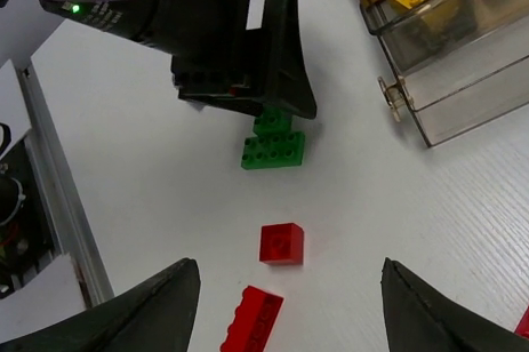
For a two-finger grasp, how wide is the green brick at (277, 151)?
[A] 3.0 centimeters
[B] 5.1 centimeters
A
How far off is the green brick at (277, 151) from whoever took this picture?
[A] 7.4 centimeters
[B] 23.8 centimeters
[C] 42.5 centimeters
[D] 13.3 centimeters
C
